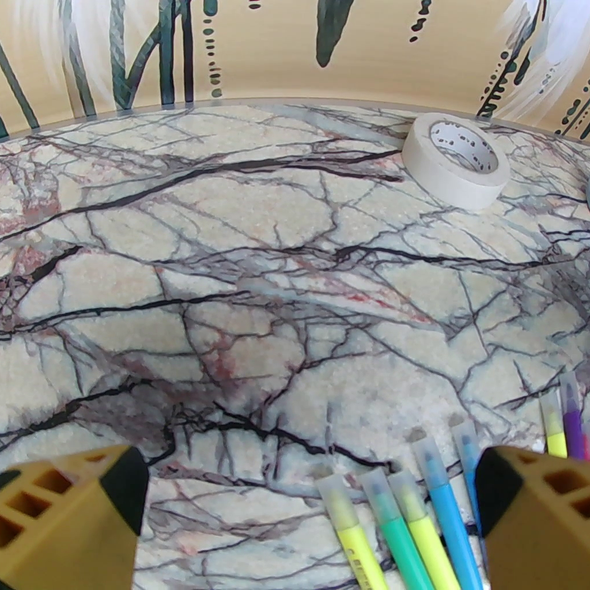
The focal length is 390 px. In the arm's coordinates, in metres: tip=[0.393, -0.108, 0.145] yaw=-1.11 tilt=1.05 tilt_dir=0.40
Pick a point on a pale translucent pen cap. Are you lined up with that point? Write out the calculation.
Pale translucent pen cap: at (332, 490)
Spot straight below the gripper: (267, 483)
Gap right in the picture ≈ 0.039 m
Gap up in the picture ≈ -0.005 m
Picture right, in the arm's axes = (cos(yaw), sin(yaw)) = (cos(-1.11), sin(-1.11)) = (0.445, -0.896)
Picture up, in the arm's axes = (-sin(yaw), cos(yaw)) = (0.896, 0.445)
Move = gap right · picture right + gap up · picture up = 0.039 · (0.445, -0.896) + (-0.005) · (0.896, 0.445) = (0.013, -0.037) m
Goal = tip + move = (0.393, -0.108) + (0.013, -0.037) = (0.406, -0.145) m
Length of the move = √(0.013² + (-0.037)²) = 0.039 m
Lined up (within 0.02 m)? 0.039 ≥ 0.02, so no
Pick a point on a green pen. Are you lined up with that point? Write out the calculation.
Green pen: at (391, 523)
Spot straight below the gripper: (267, 483)
Gap right in the picture ≈ 0.073 m
Gap up in the picture ≈ -0.029 m
Picture right, in the arm's axes = (cos(yaw), sin(yaw)) = (cos(-1.11), sin(-1.11)) = (0.445, -0.896)
Picture up, in the arm's axes = (-sin(yaw), cos(yaw)) = (0.896, 0.445)
Move = gap right · picture right + gap up · picture up = 0.073 · (0.445, -0.896) + (-0.029) · (0.896, 0.445) = (0.007, -0.078) m
Goal = tip + move = (0.393, -0.108) + (0.007, -0.078) = (0.400, -0.186) m
Length of the move = √(0.007² + (-0.078)²) = 0.078 m
Lined up (within 0.02 m)? 0.078 ≥ 0.02, so no
